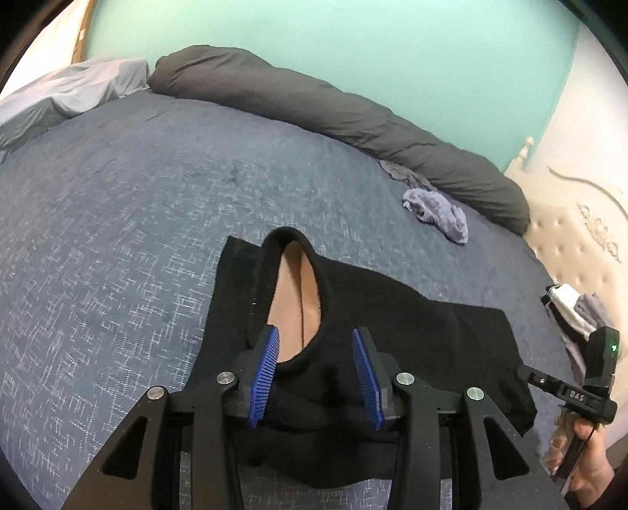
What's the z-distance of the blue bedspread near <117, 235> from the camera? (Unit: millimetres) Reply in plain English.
Depth: 201mm.
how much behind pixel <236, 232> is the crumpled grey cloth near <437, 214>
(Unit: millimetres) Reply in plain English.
The crumpled grey cloth near <437, 214> is 268mm farther back.
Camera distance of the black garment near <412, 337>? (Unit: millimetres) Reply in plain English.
Roughly 223mm from the viewpoint.
